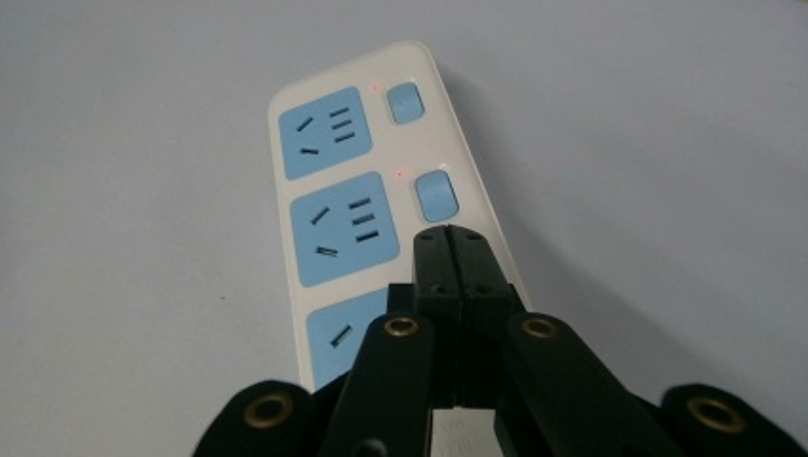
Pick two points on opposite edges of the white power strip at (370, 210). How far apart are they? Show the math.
True size ≈ 6.8 cm
Opposite edges: (285, 243), (476, 170)
Apparent size = √((476 − 285)² + (243 − 170)²) = 204 px
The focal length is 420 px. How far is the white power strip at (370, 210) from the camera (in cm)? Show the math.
Distance from the camera = focal length × true size / apparent size = 420 × 6.8 / 204 = 14.0 cm
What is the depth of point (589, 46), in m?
0.177
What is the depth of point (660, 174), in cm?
14.8
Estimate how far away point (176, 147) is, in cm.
21.6
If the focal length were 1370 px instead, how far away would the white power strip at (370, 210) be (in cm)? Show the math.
Distance from the camera = focal length × true size / apparent size = 1370 × 6.8 / 204 = 45.7 cm
